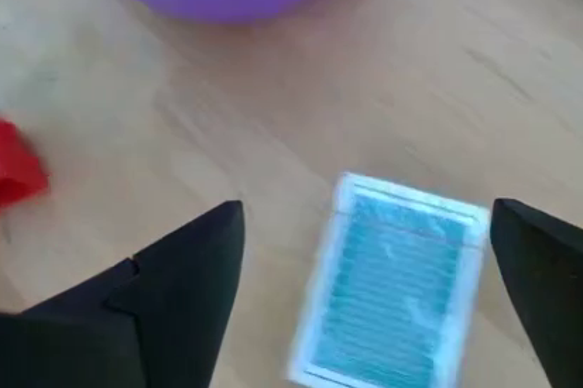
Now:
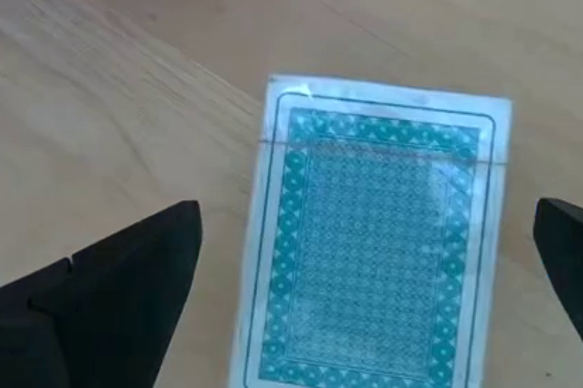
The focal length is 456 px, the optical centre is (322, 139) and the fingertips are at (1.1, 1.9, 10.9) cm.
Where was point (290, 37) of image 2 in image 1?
[356, 146]
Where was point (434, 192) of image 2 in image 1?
[435, 260]
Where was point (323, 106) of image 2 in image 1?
[375, 196]
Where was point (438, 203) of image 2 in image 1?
[437, 269]
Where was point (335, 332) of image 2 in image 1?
[359, 347]
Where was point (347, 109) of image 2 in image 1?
[389, 200]
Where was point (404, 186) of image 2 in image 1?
[417, 253]
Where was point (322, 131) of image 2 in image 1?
[372, 211]
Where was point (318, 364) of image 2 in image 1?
[345, 367]
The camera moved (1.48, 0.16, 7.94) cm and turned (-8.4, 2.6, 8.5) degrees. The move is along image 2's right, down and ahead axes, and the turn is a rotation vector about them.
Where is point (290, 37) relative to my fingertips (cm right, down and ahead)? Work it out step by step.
Same point in image 1: (356, 146)
Lens distortion: small
Corrected for the turn = (356, 146) rotated by (8.4, -2.6, -8.5) degrees = (331, 75)
Parallax in x = 331 - 290 = 41 px
Pixels from centre = 331 - 322 = 9 px
Depth = (focal length * move right - pixels from centre * move ahead) / parallax = (456 * 1.48 - 9 * 7.94) / 41 = (674.88 - 71.46) / 41 = 603.42 / 41 = 14.7 cm
Right of the camera = (x - centre x) * depth / focal length = (290 - 322) * 14.7 / 456 = -1.0 cm
Down from the camera = (y - centre y) * depth / focal length = (37 - 139) * 14.7 / 456 = -3.3 cm
From the fingertips = (right, down, depth) - fingertips = (-1.0, -3.3, 14.7) - (1.1, 1.9, 10.9) = (-2.1, -5.2, 3.8) cm
Would closing now pinch that exact spot? no
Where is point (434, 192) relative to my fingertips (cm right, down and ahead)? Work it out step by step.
Same point in image 1: (435, 260)
Lens distortion: small
Corrected for the turn = (435, 260) rotated by (8.4, -2.6, -8.5) degrees = (422, 174)
Parallax in y = 174 - 192 = -18 px
Pixels from centre = 174 - 139 = 35 px
Depth = (focal length * move down - pixels from centre * move ahead) / parallax = (456 * 0.16 - 35 * 7.94) / (-18) = (72.96 - 277.9) / (-18) = -204.94 / (-18) = 11.4 cm
Right of the camera = (x - centre x) * depth / focal length = (434 - 322) * 11.4 / 456 = 2.8 cm
Down from the camera = (y - centre y) * depth / focal length = (192 - 139) * 11.4 / 456 = 1.3 cm
From the fingertips = (right, down, depth) - fingertips = (2.8, 1.3, 11.4) - (1.1, 1.9, 10.9) = (1.7, -0.6, 0.5) cm
Would closing now pinch that exact spot? maybe
